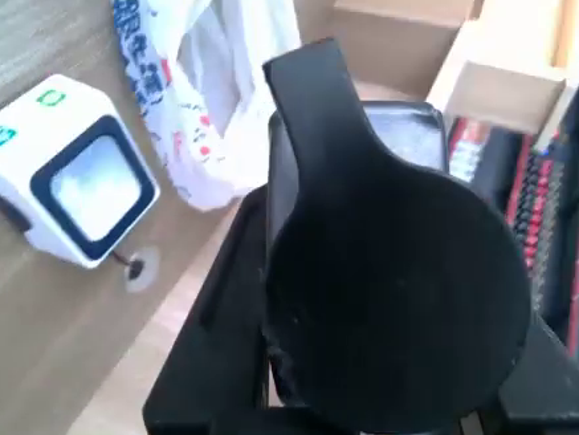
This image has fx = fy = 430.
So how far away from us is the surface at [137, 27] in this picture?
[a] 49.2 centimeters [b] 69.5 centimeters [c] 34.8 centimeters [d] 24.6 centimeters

c

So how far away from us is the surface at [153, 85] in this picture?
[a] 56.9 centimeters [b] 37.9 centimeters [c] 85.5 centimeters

b

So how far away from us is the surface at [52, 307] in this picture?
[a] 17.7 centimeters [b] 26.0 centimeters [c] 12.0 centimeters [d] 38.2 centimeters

d

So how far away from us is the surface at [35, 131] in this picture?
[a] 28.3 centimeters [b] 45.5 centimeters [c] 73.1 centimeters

a

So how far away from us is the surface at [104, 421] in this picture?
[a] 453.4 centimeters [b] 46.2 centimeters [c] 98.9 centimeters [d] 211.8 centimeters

b

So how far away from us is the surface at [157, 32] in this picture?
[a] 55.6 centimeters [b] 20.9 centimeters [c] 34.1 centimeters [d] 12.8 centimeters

c

